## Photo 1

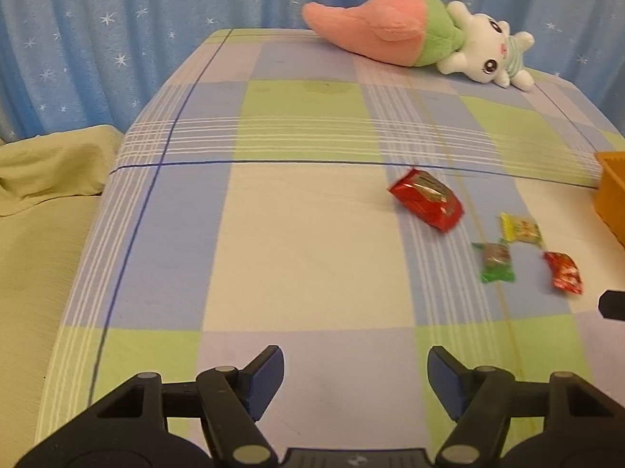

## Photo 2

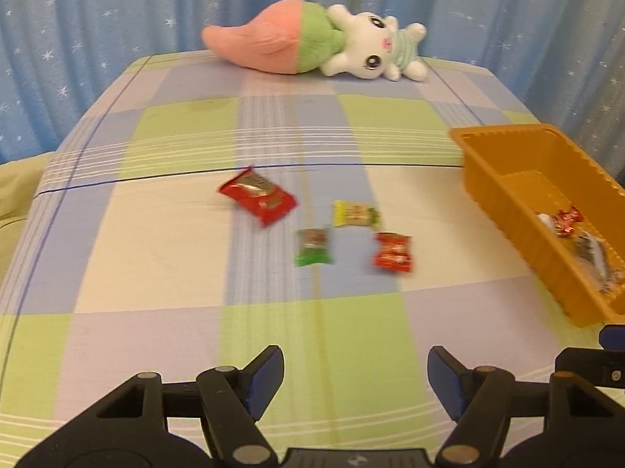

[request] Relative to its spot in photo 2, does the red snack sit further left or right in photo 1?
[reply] Right
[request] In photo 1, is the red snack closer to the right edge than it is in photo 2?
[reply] Yes
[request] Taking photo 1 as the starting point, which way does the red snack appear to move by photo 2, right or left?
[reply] Left
